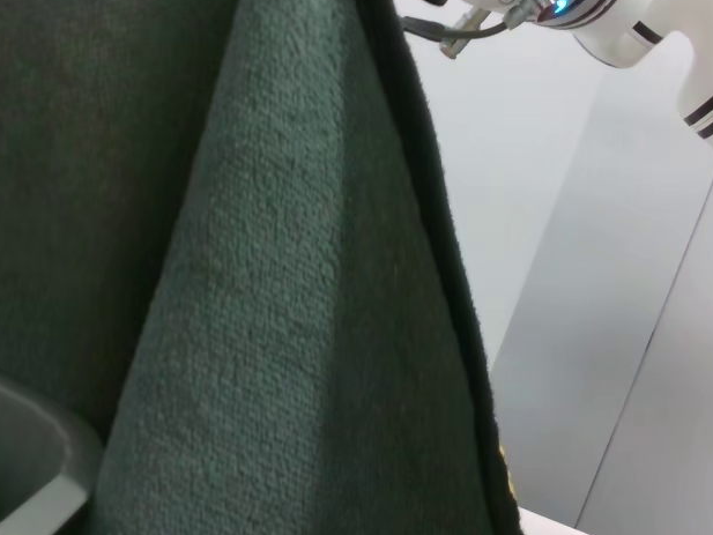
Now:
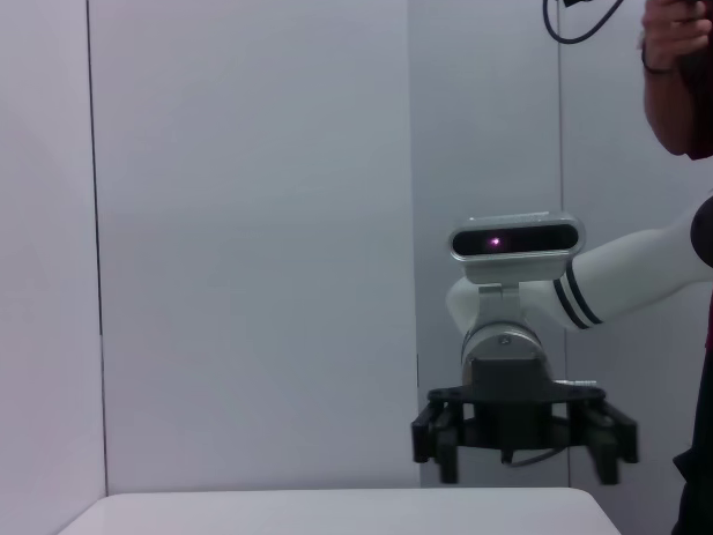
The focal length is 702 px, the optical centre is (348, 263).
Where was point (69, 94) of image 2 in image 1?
out of view
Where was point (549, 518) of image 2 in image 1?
out of view
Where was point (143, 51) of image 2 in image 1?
out of view
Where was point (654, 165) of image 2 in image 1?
out of view
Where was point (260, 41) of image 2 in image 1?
out of view
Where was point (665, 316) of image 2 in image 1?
out of view
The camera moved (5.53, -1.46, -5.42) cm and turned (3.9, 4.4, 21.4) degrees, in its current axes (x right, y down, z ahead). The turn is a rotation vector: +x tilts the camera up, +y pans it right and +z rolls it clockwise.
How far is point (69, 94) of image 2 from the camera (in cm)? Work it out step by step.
Match in image 1: out of view, so can't triangulate
Depth by eye ≈ 79.9 cm
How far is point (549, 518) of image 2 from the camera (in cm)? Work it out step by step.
Match in image 1: out of view, so can't triangulate
Depth by eye ≈ 74.9 cm
